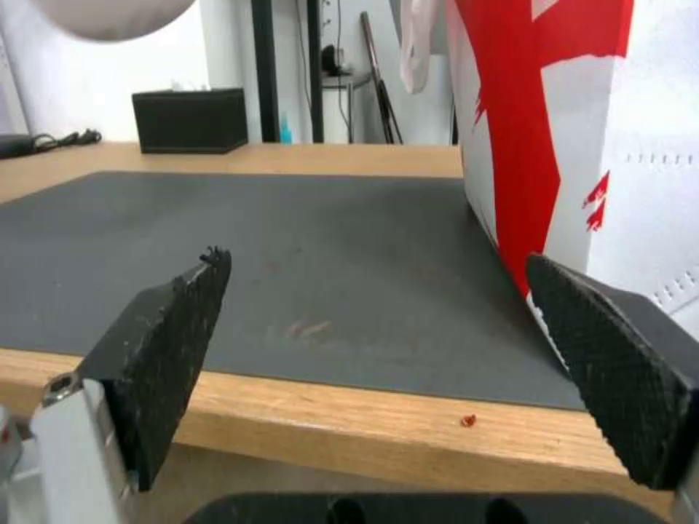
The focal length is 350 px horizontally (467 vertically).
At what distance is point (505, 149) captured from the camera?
0.239 m

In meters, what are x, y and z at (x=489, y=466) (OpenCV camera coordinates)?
(0.076, 0.084, 0.192)

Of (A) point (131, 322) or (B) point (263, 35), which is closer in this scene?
(A) point (131, 322)

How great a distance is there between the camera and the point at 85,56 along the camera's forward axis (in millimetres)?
878

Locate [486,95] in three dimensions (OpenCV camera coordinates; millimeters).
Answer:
(96, -87, 248)

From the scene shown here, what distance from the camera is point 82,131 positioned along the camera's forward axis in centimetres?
93.8

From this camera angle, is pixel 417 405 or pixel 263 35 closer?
pixel 417 405

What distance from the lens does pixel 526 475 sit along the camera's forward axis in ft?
0.621

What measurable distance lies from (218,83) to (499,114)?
823mm

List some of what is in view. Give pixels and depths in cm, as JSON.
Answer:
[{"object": "small red scrap", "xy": [467, 420], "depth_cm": 20.3}]

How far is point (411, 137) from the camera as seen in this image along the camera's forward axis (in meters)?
2.984

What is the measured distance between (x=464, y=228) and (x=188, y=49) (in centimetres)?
75.1

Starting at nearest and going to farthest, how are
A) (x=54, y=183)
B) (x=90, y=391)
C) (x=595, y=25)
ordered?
(x=90, y=391), (x=595, y=25), (x=54, y=183)

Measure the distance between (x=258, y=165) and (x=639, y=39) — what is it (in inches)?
23.18

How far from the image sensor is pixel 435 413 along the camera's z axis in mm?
206

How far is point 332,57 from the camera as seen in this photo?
199.8 cm

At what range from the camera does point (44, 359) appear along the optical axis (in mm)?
242

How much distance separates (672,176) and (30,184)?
32.52 inches
